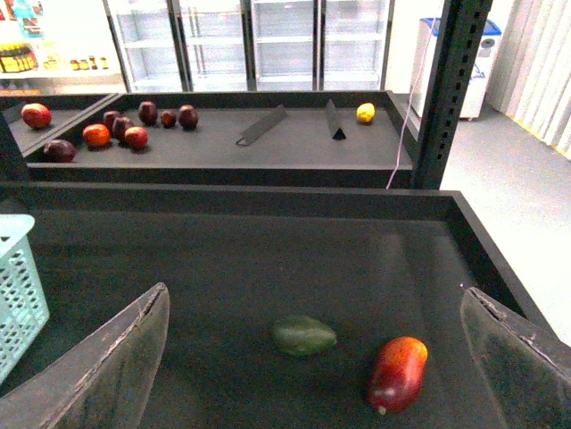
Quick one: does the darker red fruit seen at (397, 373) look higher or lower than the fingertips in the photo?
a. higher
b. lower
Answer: b.
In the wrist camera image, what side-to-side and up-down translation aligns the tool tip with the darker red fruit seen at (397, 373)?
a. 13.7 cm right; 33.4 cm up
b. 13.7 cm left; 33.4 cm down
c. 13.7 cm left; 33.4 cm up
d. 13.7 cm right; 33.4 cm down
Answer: d.
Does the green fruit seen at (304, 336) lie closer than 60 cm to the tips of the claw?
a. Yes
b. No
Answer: a.
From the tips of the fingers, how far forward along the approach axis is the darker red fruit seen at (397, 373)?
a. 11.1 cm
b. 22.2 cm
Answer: b.
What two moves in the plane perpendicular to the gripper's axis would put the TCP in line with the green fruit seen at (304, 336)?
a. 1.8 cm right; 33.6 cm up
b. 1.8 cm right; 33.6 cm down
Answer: b.
